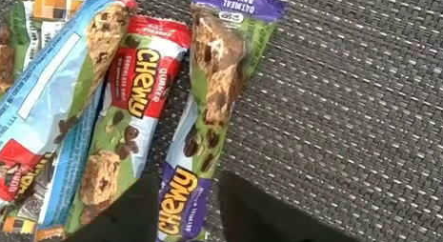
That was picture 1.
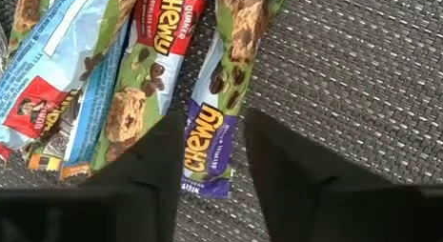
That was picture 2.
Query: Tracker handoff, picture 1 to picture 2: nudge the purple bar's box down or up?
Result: up
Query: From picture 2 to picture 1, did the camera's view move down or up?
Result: up
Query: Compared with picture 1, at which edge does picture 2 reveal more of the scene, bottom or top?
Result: bottom
